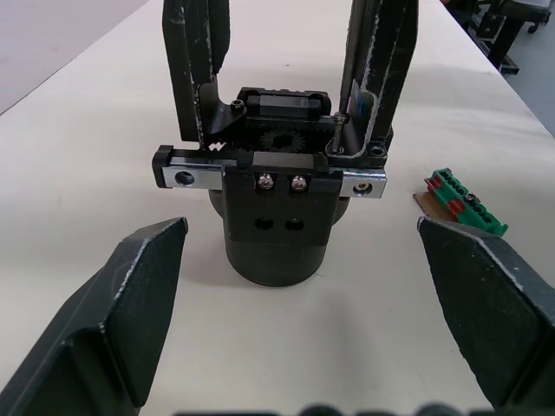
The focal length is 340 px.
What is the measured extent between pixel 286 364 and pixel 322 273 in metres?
0.04

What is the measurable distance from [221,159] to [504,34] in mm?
905

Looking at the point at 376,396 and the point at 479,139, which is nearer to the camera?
the point at 376,396

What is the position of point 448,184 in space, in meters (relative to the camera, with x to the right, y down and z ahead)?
(0.090, -0.011, 0.180)

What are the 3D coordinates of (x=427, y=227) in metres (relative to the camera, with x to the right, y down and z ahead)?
(0.041, 0.006, 0.094)

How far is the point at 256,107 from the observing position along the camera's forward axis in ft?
0.42

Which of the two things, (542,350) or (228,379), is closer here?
(542,350)

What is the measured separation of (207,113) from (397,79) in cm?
5.7

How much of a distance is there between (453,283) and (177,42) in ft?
0.30

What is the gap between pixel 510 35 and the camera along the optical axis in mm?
749

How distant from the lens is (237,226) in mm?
109

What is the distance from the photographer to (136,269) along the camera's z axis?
0.07 m

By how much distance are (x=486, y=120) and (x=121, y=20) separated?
0.39 metres

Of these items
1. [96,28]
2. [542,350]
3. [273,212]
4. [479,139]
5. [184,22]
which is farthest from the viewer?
[96,28]

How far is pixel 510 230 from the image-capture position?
0.18m

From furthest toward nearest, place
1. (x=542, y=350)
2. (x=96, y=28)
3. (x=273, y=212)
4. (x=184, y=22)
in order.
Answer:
(x=96, y=28)
(x=273, y=212)
(x=184, y=22)
(x=542, y=350)

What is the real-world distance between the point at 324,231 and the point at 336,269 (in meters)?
0.05

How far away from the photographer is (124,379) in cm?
6.3

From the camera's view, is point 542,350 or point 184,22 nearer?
point 542,350

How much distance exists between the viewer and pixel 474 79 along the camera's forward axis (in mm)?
310

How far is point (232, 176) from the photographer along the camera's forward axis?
9.8cm

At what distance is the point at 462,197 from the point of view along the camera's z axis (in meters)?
0.17

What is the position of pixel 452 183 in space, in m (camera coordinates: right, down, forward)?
(0.094, -0.012, 0.182)
